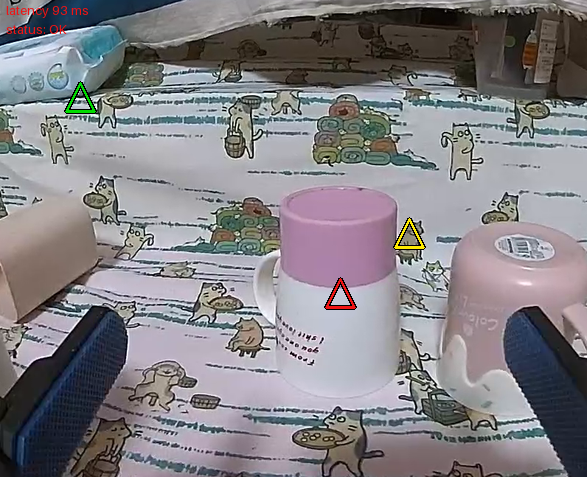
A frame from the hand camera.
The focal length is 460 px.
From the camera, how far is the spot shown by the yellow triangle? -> Approximately 0.419 meters.
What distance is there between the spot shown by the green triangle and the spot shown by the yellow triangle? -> Approximately 0.350 meters.
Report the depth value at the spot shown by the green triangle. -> Approximately 0.401 meters.
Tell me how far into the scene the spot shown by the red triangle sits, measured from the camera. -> Approximately 0.231 meters.
